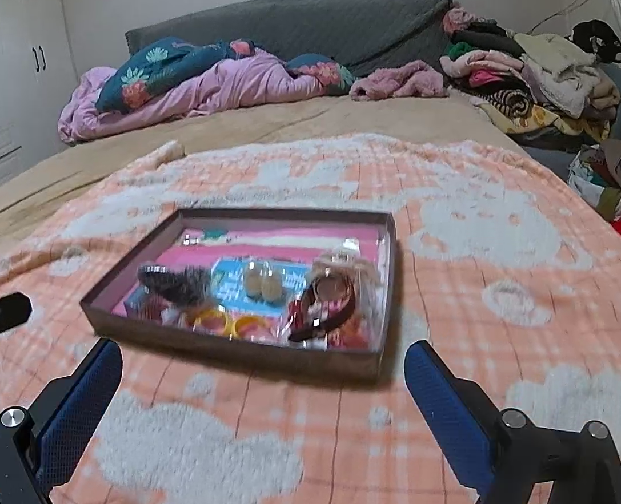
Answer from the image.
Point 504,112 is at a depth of 131.1 centimeters.
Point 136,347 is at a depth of 30.3 centimeters.
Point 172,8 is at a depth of 192.1 centimeters.
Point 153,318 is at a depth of 33.0 centimeters.
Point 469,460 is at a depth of 6.9 centimeters.
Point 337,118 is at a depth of 109.9 centimeters.
